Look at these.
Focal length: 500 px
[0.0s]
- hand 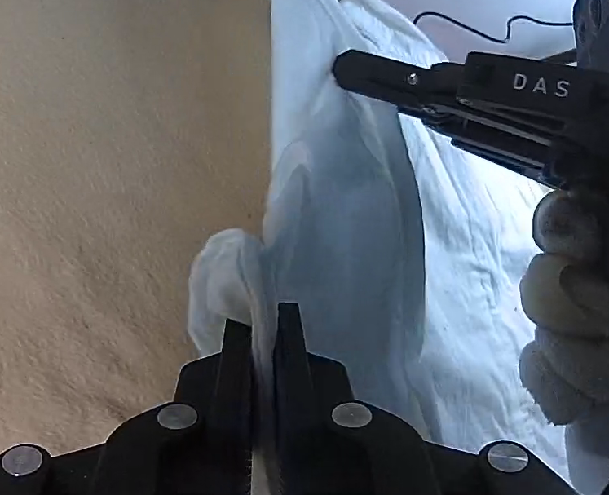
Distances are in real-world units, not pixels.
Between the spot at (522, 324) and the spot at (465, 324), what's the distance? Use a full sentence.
The 3D distance between the spot at (522, 324) and the spot at (465, 324) comes to 7.8 cm.

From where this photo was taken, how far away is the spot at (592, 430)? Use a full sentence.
The depth at the spot at (592, 430) is 15.7 cm.

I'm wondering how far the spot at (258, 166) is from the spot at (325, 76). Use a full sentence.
Measured point to point, the spot at (325, 76) and the spot at (258, 166) are 5.0 cm apart.

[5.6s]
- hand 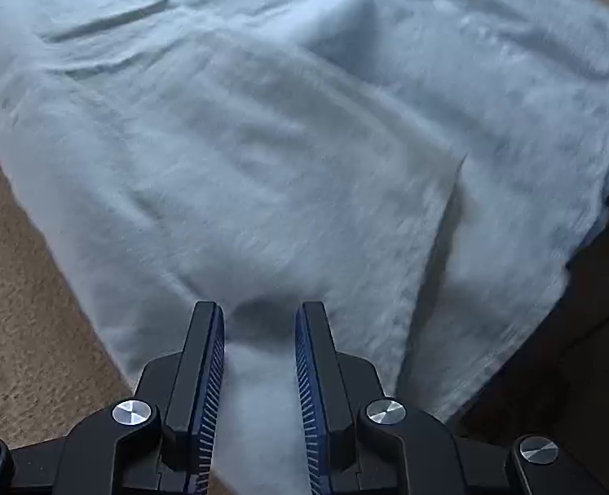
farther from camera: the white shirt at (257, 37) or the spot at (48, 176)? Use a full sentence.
Between the white shirt at (257, 37) and the spot at (48, 176), the more distant from the lens is the white shirt at (257, 37).

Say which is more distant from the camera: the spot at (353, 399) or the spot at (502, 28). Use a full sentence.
When the spot at (353, 399) and the spot at (502, 28) are compared by camera distance, the farther is the spot at (502, 28).

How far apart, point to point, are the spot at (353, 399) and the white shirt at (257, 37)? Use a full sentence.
The direct distance between the spot at (353, 399) and the white shirt at (257, 37) works out to 14.4 cm.

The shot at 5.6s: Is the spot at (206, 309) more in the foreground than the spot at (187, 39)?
yes

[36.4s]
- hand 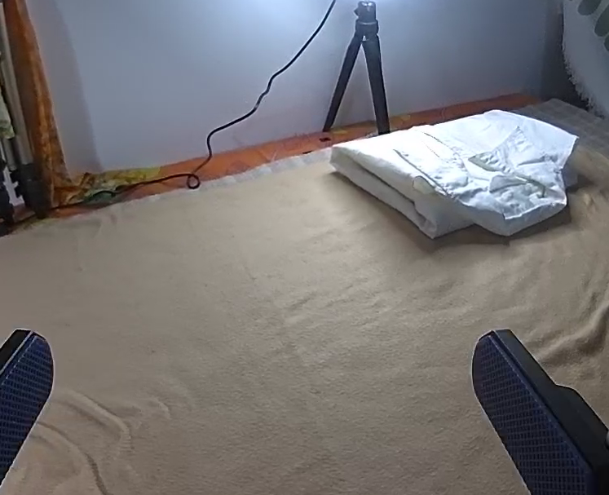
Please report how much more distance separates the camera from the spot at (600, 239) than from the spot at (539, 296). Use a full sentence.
The depth gap between the spot at (539, 296) and the farther spot at (600, 239) is 6.1 cm.

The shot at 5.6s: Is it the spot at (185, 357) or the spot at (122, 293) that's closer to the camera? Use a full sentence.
Weighing the spot at (185, 357) against the spot at (122, 293) for camera distance, the nearer is the spot at (185, 357).

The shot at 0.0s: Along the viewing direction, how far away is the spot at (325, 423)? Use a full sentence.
The distance between the lens and the spot at (325, 423) is 8.1 cm.

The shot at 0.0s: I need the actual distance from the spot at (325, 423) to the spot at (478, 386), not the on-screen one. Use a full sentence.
distance from the spot at (325, 423) to the spot at (478, 386) is roughly 18.7 cm

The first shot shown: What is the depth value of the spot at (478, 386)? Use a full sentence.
The distance from the camera to the spot at (478, 386) comes out to 24.2 cm.

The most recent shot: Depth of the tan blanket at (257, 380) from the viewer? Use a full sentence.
From where the picture was taken, the tan blanket at (257, 380) is about 34.7 cm away.

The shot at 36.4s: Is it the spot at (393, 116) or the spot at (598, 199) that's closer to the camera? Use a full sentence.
Looking at the spot at (393, 116) and the spot at (598, 199), the camera sits closer to the spot at (598, 199).

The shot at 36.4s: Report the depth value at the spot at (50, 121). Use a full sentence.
The spot at (50, 121) sits 51.6 cm from the camera.

